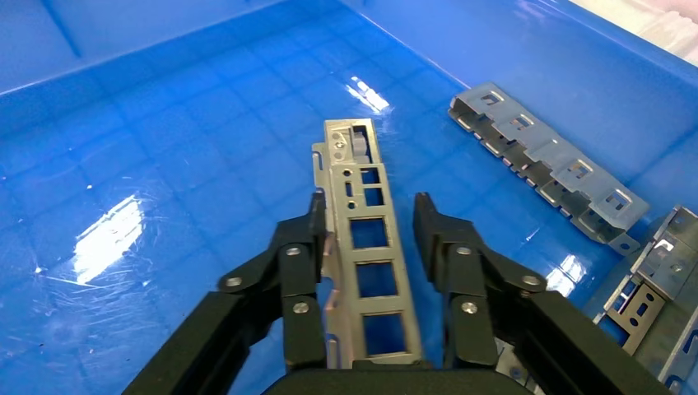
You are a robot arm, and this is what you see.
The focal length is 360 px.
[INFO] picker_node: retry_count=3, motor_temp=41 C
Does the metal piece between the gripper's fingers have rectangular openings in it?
Yes, it has a row of rectangular openings along its length.
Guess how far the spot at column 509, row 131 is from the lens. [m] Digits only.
0.200
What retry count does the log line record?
The log line records a retry count of 3.
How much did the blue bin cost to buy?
The photo can't show what the bin cost.
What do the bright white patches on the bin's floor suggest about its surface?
It is shiny and reflects light.
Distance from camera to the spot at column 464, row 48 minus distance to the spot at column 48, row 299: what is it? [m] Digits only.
0.084
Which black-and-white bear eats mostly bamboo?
The giant panda
